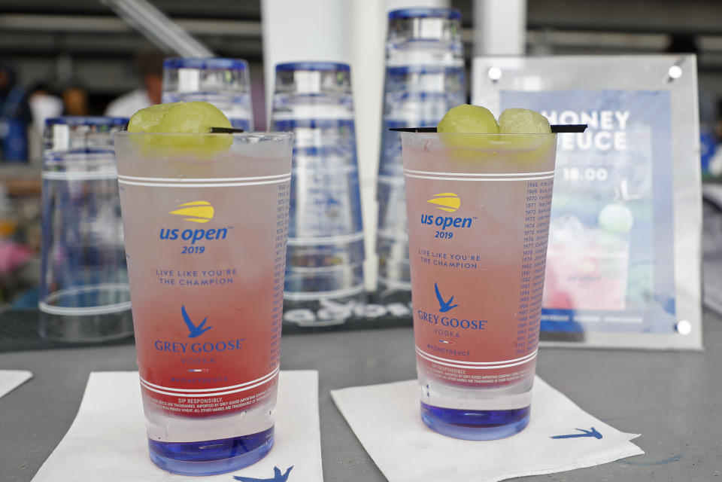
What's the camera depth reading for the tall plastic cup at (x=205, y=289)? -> approximately 472 millimetres
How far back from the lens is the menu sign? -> approximately 662 millimetres
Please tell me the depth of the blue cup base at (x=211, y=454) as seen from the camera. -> approximately 483 millimetres
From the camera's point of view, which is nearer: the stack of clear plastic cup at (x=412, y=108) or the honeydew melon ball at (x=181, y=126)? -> the honeydew melon ball
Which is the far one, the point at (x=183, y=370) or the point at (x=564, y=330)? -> the point at (x=564, y=330)
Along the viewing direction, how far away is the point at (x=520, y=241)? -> approximately 504 millimetres
